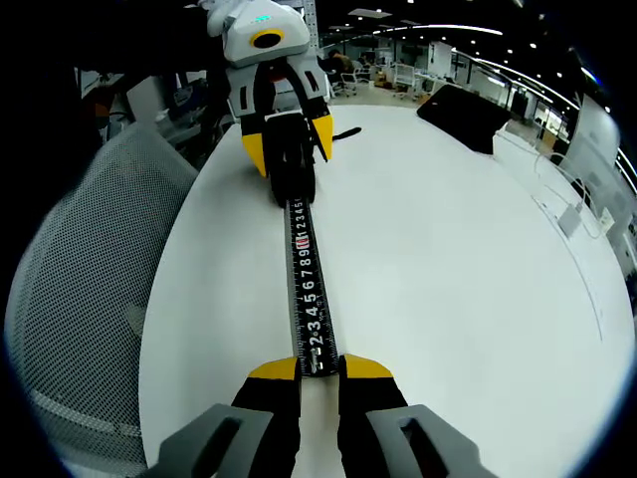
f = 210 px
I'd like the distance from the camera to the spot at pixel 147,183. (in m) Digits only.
0.215
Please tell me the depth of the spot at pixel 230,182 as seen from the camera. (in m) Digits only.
0.261
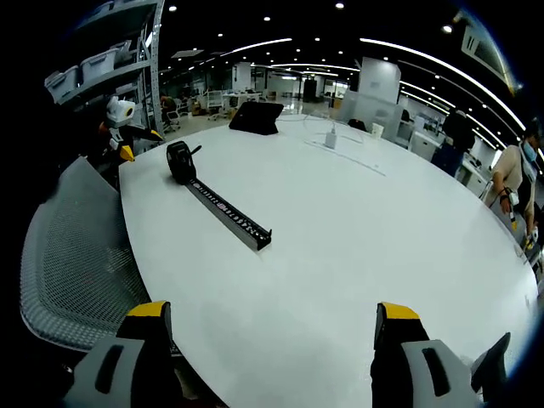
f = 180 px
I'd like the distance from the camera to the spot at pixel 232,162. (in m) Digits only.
0.425
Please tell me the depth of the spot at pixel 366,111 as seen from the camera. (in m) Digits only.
0.973
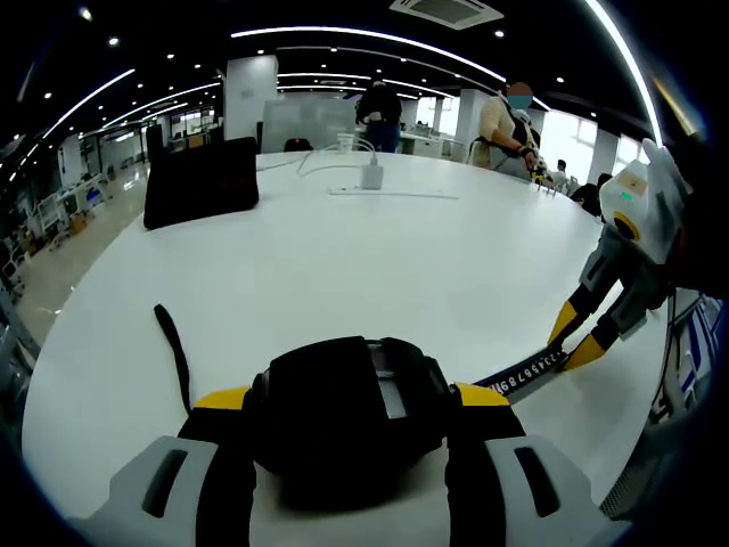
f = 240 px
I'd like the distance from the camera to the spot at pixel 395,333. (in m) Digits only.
0.200
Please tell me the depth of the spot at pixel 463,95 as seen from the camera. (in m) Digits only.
4.597
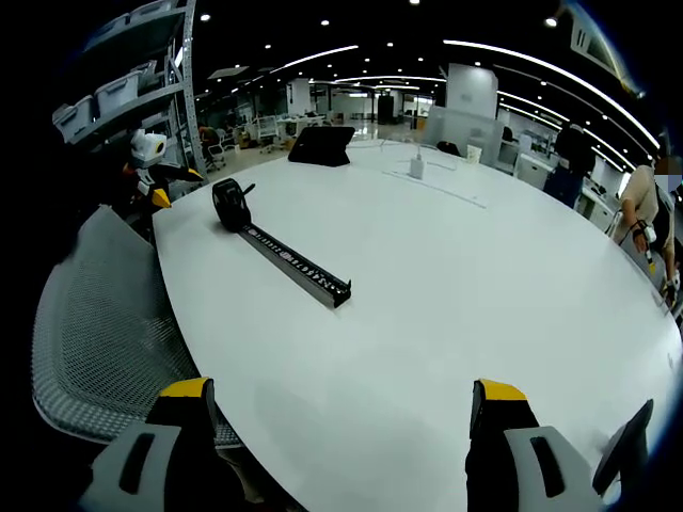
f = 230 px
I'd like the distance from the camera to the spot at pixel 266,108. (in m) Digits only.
4.621
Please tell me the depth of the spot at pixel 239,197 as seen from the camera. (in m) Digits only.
0.343
